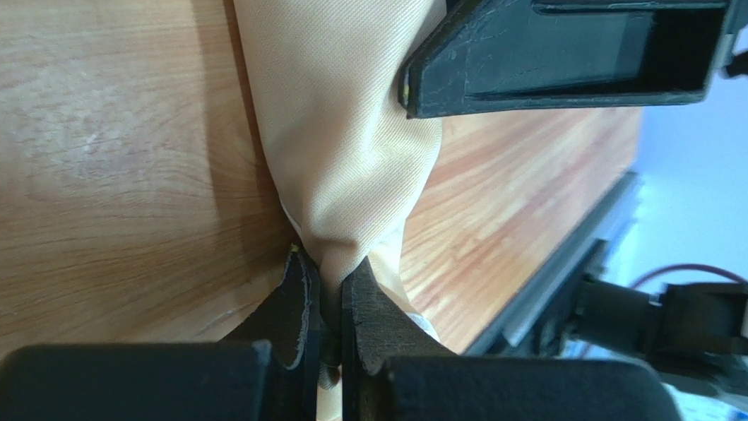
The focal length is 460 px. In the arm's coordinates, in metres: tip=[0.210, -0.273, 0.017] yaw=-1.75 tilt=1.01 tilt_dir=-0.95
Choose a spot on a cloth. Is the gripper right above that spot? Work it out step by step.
Cloth: at (340, 3)
Spot straight below the gripper: (305, 250)
Offset right in the picture ≈ -0.018 m (as if seen from straight overhead; perspective puts the point's pixel right of the landing spot)
Offset up in the picture ≈ 0.074 m
Picture right, in the arm's axes = (cos(yaw), sin(yaw)) = (cos(-1.75), sin(-1.75)) = (-0.178, -0.984)
Picture up, in the arm's axes = (-sin(yaw), cos(yaw)) = (0.984, -0.178)
Move = offset right × picture right + offset up × picture up = -0.018 × (-0.178, -0.984) + 0.074 × (0.984, -0.178) = (0.076, 0.005) m
New position = tip + move = (0.210, -0.273) + (0.076, 0.005) = (0.286, -0.268) m
Distance to move = √(0.076² + 0.005²) = 0.076 m
Lined up (within 0.02 m)? 0.076 ≥ 0.02, so no
